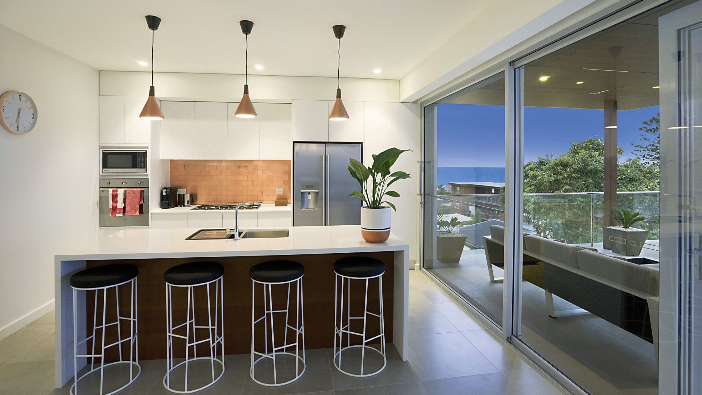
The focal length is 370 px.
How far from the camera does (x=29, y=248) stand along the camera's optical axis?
136 inches

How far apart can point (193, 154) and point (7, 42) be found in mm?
2119

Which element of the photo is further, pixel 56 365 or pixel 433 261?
pixel 433 261

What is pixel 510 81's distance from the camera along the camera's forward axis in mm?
2982

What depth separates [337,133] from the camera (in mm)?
4898

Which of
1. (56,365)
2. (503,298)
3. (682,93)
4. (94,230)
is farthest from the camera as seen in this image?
(94,230)

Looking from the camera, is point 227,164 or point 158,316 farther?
point 227,164

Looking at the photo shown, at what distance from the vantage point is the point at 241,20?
3.06m

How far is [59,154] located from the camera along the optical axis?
382 centimetres

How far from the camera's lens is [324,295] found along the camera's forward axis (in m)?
2.95

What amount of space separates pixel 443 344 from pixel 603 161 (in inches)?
71.3

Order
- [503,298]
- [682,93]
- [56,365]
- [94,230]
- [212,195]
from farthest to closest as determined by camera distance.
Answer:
[212,195]
[94,230]
[503,298]
[56,365]
[682,93]

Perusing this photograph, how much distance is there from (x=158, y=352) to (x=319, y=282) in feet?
4.26

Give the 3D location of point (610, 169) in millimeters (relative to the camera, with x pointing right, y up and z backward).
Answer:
(1438, 154, -2049)

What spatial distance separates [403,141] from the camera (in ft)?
16.5

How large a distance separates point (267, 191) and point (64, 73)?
271 cm

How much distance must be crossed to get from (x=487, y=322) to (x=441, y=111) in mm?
2454

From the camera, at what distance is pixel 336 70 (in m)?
4.60

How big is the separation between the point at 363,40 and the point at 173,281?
265cm

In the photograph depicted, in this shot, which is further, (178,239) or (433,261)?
(433,261)

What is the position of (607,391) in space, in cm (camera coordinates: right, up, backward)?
(147, -111, -212)

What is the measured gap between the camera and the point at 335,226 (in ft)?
12.6

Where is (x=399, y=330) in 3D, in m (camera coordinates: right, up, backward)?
(0.37, -1.02, -2.86)
